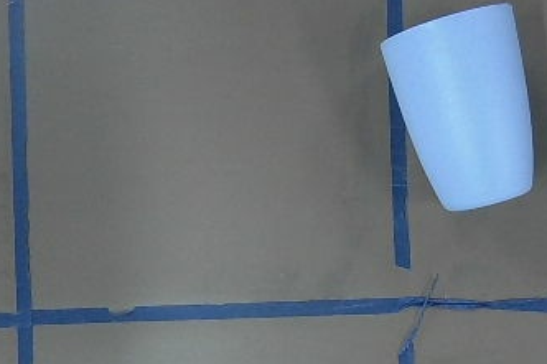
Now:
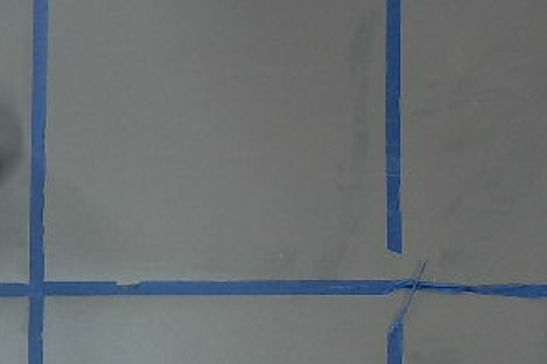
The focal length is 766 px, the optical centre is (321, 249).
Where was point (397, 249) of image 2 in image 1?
[406, 264]
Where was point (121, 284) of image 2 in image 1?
[113, 310]
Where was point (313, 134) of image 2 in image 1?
[312, 144]
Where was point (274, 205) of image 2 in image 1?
[273, 221]
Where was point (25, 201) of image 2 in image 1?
[8, 226]
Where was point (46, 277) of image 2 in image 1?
[34, 305]
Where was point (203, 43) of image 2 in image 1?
[191, 50]
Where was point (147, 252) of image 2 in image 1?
[140, 276]
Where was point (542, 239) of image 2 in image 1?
out of view
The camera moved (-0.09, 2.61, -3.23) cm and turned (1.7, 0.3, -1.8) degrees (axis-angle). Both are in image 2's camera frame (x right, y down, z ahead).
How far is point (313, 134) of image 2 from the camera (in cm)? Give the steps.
Match in image 1: (312, 144)
Lens distortion: small
With the camera's turn undone = (312, 144) rotated by (-1.7, -0.3, 1.8) degrees = (311, 167)
Shift in y = 167 - 134 = 33 px
Pixels from centre = 167 - 249 = -82 px
Depth = (focal length * move down - pixels from centre * move ahead) / shift = (766 * 2.61 - (-82) * (-3.23)) / 33 = (1999.26 - 264.86) / 33 = 1734.4 / 33 = 52.6 cm
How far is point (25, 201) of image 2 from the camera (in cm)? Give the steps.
Match in image 1: (8, 226)
Lens distortion: small
With the camera's turn undone = (8, 226) rotated by (-1.7, -0.3, 1.8) degrees = (4, 239)
Shift in y = 239 - 201 = 38 px
Pixels from centre = 239 - 249 = -10 px
Depth = (focal length * move down - pixels from centre * move ahead) / shift = (766 * 2.61 - (-10) * (-3.23)) / 38 = (1999.26 - 32.3) / 38 = 1966.96 / 38 = 51.8 cm
